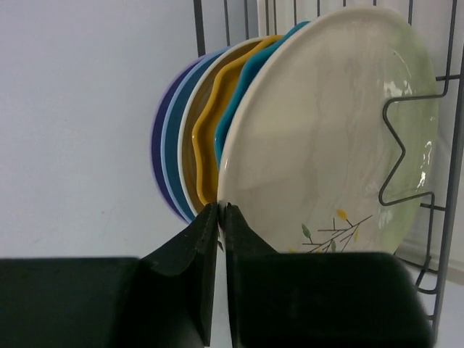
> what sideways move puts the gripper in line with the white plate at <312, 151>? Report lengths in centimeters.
right: 5.6
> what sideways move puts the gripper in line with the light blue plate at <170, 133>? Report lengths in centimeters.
left: 4.6
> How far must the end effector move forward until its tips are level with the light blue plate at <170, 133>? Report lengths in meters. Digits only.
0.095
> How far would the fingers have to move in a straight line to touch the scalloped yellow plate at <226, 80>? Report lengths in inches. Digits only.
4.5
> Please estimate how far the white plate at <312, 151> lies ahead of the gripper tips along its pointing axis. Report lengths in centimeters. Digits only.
4.3
